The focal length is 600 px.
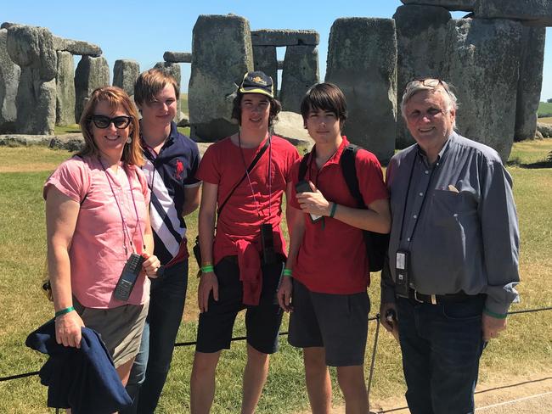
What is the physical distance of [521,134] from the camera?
17547 millimetres

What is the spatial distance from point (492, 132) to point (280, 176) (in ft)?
30.5

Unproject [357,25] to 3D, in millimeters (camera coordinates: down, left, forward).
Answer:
(-3527, -1587, 11578)

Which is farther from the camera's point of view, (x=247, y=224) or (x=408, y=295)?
(x=247, y=224)

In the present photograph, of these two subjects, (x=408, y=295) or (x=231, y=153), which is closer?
(x=408, y=295)

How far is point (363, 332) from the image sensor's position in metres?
2.62

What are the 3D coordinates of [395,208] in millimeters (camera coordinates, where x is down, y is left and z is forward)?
(5, -487, 2439)

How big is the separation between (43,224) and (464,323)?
5667 mm

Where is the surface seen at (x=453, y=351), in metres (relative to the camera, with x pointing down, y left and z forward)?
(0.55, -0.67, 2.26)

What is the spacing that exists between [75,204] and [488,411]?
8.16 feet

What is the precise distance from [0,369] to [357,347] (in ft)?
7.71

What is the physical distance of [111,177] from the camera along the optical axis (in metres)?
2.30

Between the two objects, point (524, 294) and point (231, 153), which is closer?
point (231, 153)

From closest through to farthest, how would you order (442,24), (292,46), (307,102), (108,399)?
(108,399)
(307,102)
(442,24)
(292,46)

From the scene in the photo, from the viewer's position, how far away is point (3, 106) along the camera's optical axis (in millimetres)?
16797

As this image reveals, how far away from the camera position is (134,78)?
912 inches

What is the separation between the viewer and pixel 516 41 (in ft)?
36.3

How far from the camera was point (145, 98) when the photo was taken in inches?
105

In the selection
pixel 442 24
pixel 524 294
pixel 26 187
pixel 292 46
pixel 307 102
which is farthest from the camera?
pixel 292 46

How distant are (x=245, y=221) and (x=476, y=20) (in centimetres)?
975

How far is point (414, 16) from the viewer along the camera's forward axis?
15.3 m

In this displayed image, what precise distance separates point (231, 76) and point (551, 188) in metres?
6.60

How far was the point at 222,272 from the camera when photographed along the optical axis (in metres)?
2.80
